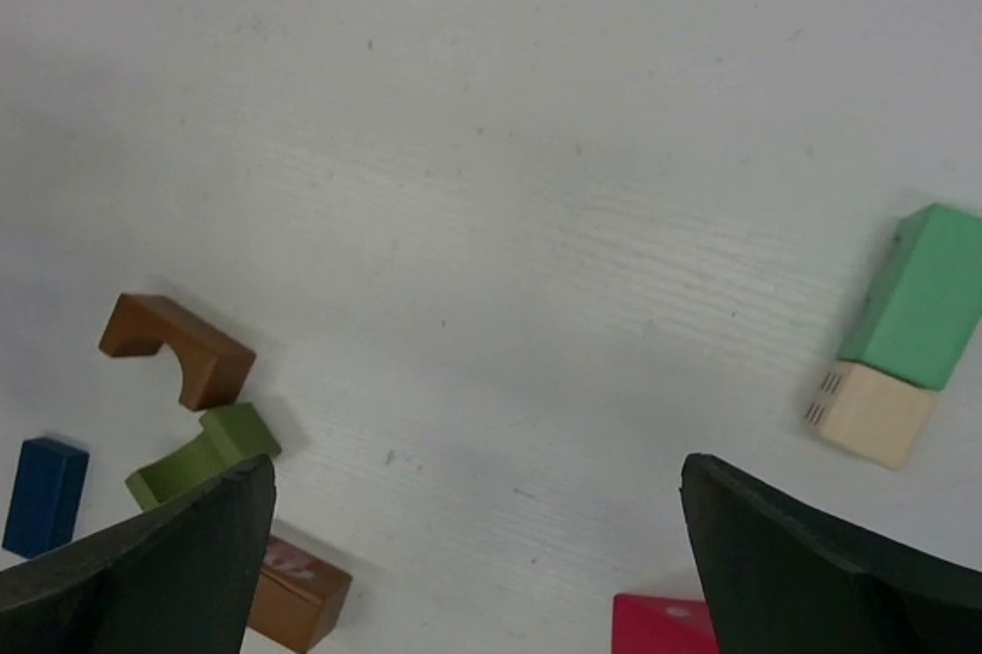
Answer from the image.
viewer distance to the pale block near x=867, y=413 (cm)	24
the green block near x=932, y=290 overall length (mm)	59
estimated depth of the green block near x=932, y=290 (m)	0.23
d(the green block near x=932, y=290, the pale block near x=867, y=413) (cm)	5
